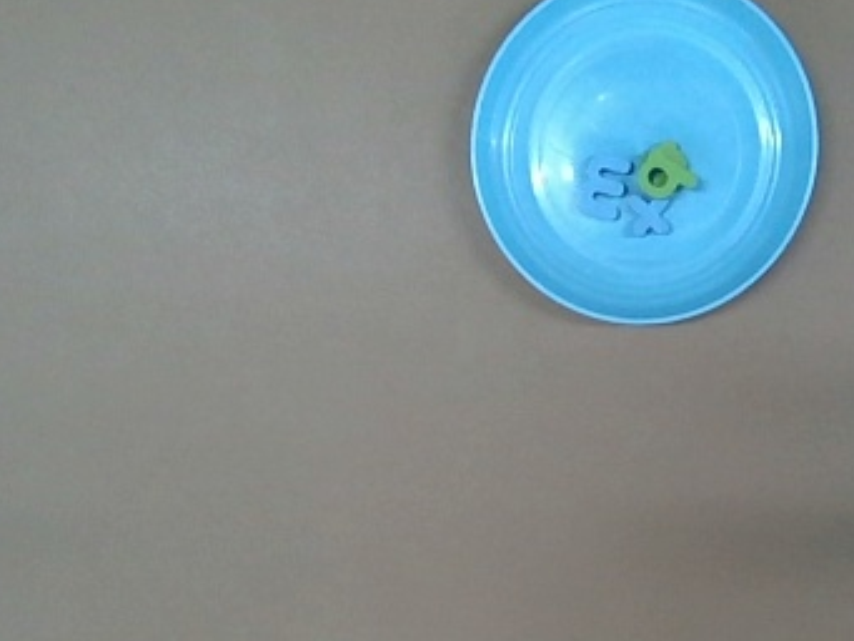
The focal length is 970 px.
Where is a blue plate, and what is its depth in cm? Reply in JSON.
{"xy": [639, 61], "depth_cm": 56.3}
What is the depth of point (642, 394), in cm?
60.9
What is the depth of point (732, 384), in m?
0.607
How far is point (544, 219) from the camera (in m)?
0.581
